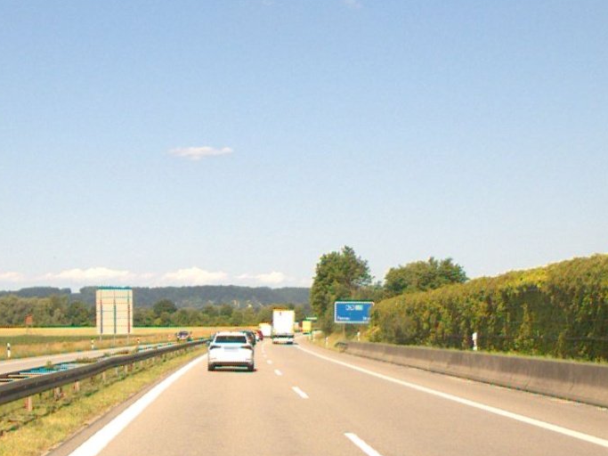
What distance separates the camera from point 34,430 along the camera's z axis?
21031mm

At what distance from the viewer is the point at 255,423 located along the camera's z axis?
24000 millimetres

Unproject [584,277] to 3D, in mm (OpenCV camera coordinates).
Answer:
(7776, 1322, 40218)

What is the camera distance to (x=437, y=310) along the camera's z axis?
69547 millimetres

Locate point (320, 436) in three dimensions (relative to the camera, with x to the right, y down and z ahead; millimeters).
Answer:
(245, 2888, 20712)

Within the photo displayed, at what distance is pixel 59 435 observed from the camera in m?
20.1

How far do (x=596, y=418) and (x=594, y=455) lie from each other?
798cm

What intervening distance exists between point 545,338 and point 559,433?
24.8m

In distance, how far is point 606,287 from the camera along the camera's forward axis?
125 feet

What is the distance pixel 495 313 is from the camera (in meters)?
54.7

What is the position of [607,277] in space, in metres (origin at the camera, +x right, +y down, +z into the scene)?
(7.93, 1.23, 37.85)

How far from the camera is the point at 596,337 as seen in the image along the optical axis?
40.0 metres

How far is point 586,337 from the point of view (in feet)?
134

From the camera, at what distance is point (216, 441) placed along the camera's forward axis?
2010 centimetres
